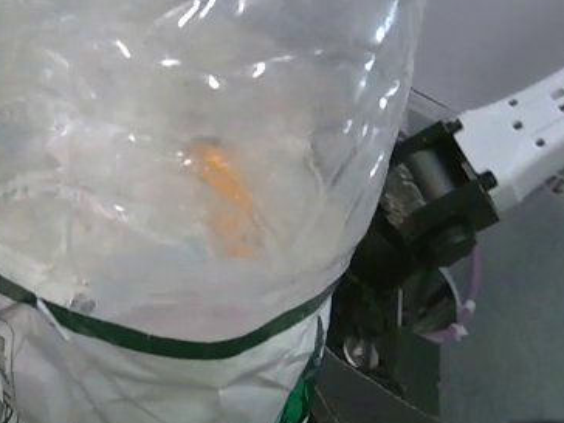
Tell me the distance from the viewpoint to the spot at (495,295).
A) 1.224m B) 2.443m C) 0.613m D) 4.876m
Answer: C
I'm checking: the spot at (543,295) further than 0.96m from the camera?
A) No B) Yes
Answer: A
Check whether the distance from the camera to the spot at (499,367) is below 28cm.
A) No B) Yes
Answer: A
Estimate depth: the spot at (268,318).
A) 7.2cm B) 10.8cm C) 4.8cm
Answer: A
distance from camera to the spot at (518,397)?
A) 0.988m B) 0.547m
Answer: B
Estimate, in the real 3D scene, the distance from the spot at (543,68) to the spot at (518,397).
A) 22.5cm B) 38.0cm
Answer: B
